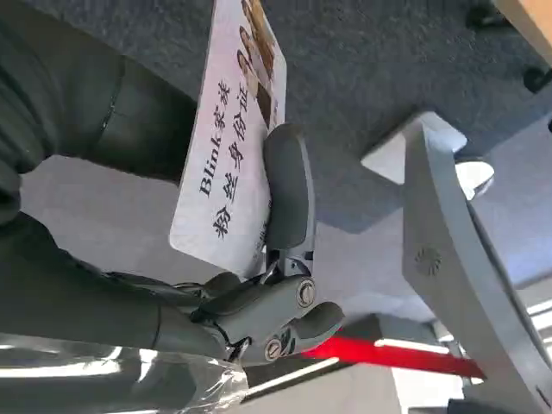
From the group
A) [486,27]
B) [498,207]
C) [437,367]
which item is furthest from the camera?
[498,207]

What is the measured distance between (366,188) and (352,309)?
1.57 m

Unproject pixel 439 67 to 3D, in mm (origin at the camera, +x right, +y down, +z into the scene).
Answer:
(527, -450, 1193)

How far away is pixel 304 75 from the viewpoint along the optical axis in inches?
46.09

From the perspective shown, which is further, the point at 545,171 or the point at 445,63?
the point at 545,171

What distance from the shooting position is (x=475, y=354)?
94.3 centimetres

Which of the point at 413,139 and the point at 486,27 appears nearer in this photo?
the point at 486,27

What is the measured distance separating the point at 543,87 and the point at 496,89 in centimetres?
17.7

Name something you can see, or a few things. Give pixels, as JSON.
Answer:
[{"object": "card", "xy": [229, 147]}]

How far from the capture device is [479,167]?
1619 mm

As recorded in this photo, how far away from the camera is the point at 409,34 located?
1086 mm

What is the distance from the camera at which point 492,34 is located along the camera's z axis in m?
1.12

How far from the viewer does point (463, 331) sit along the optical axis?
99.0cm

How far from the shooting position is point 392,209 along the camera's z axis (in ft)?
6.07

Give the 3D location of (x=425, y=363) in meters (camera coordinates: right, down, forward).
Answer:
(0.345, 0.361, 0.849)

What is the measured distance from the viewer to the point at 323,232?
6.516ft

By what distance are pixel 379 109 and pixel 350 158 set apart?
25.4cm

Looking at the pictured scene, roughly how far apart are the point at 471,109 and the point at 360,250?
105.9 centimetres
